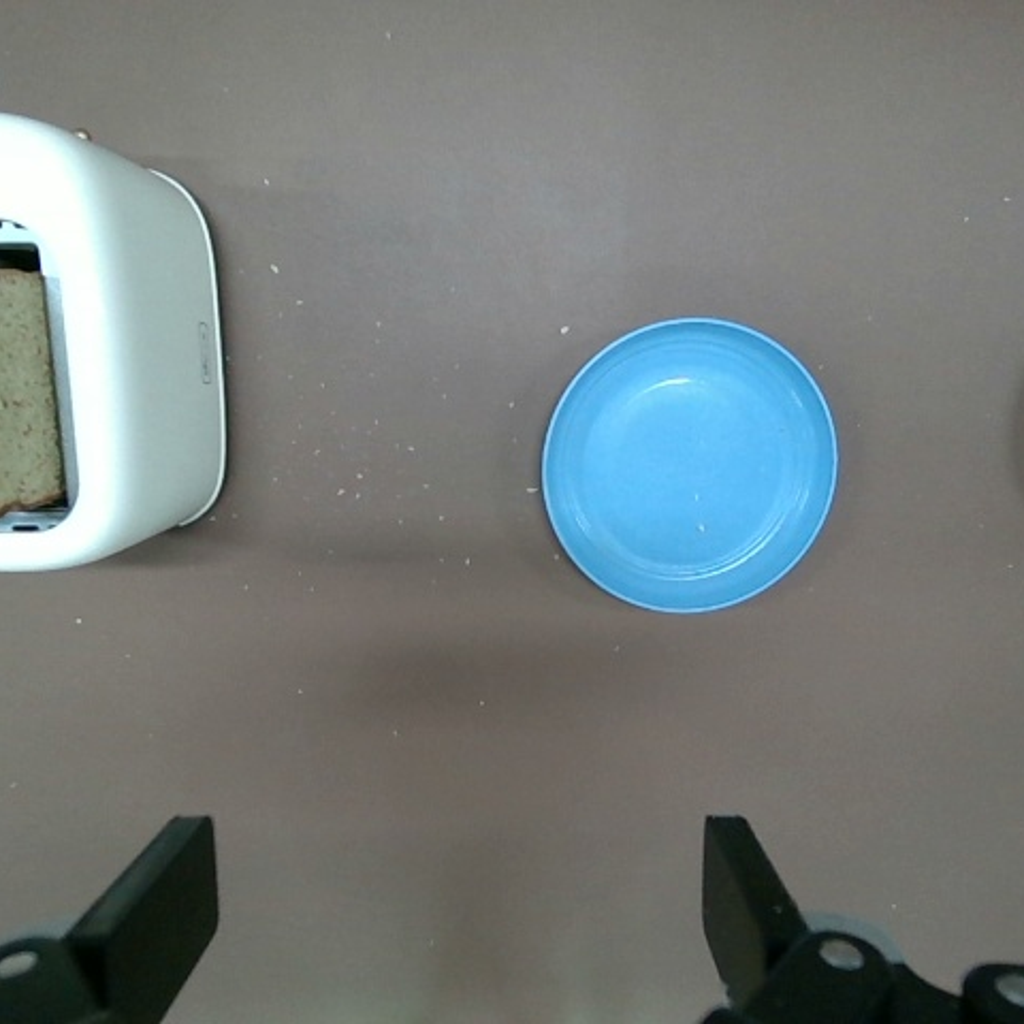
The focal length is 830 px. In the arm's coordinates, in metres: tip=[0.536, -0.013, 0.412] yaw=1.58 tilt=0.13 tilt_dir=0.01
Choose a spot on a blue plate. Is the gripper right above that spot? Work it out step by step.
Blue plate: pixel (690, 459)
Going straight down, the gripper lands at: (500, 479)
Error right in the image ≈ 0.131 m
Error up in the image ≈ 0.013 m
Image right, in the arm's axes = (cos(yaw), sin(yaw)) = (cos(1.58), sin(1.58)) = (-0.009, 1.000)
Image up, in the arm's axes = (-sin(yaw), cos(yaw)) = (-1.000, -0.009)
Move = error right × image right + error up × image up = 0.131 × (-0.009, 1.000) + 0.013 × (-1.000, -0.009) = (-0.014, 0.131) m
Goal = tip + move = (0.536, -0.013) + (-0.014, 0.131) = (0.522, 0.118) m
Distance to move = √((-0.014)² + 0.131²) = 0.132 m
Lined up (within 0.02 m)? 0.132 ≥ 0.02, so no
